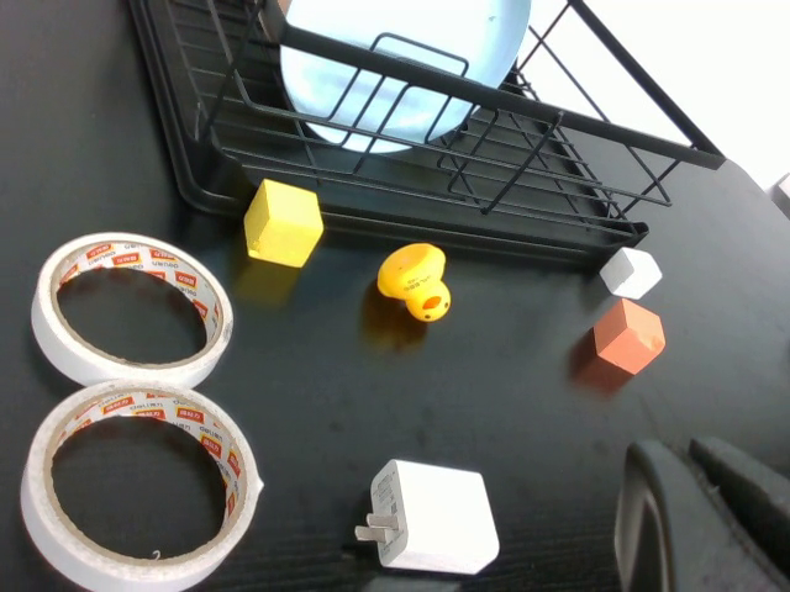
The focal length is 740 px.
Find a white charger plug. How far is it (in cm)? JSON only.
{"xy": [435, 519], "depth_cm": 34.9}
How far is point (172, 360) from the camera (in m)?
0.38
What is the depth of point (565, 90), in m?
0.92
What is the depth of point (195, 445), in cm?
35.0
